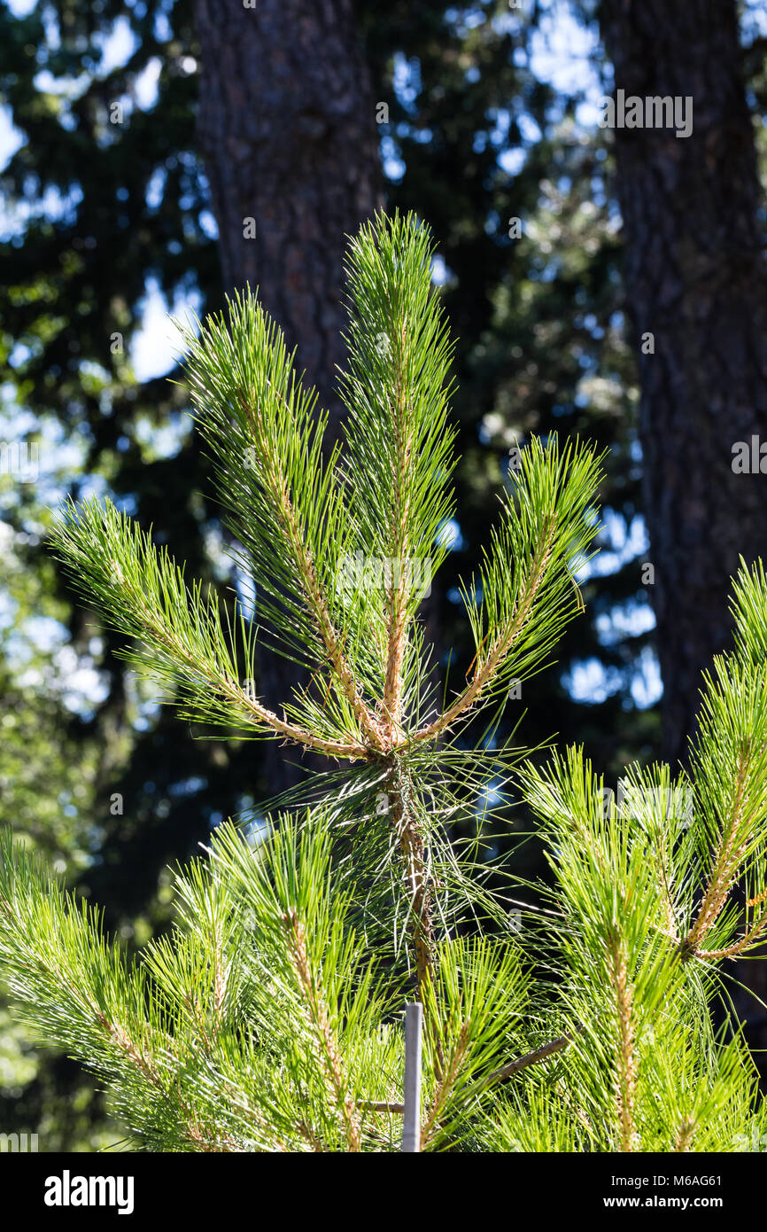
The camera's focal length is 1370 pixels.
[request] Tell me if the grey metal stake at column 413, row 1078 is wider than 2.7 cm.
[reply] no
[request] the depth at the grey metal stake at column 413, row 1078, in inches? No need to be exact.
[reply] 51 in
